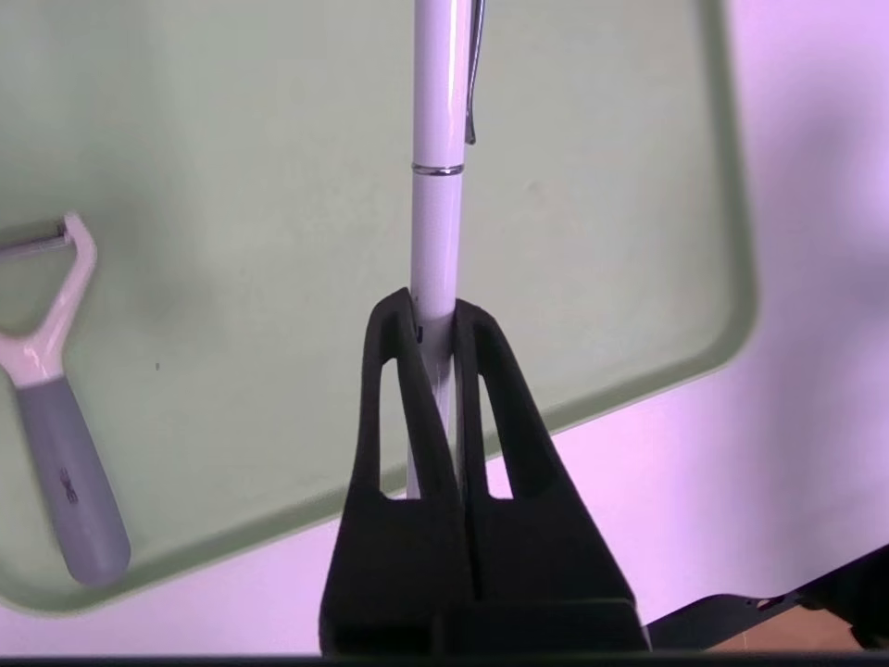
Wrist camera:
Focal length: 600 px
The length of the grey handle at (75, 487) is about 3.2 inches.
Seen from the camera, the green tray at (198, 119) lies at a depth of 9.2 inches.
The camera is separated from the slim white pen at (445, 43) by 3.5 inches.
